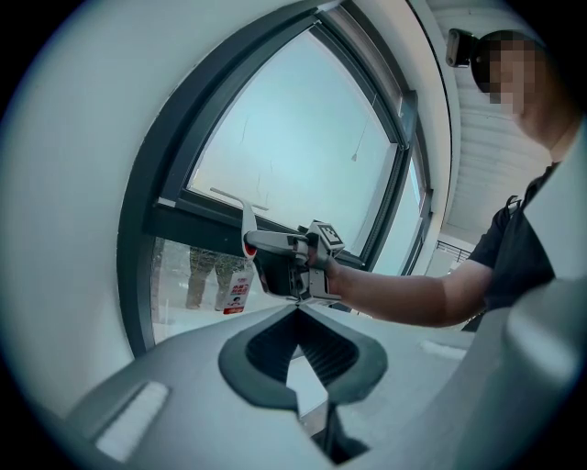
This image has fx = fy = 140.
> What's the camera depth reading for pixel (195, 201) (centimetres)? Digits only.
23.6
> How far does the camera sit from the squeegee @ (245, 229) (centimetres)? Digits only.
22.3
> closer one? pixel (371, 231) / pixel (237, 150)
pixel (237, 150)
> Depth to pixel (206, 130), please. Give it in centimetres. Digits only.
18.5
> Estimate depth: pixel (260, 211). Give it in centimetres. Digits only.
37.3
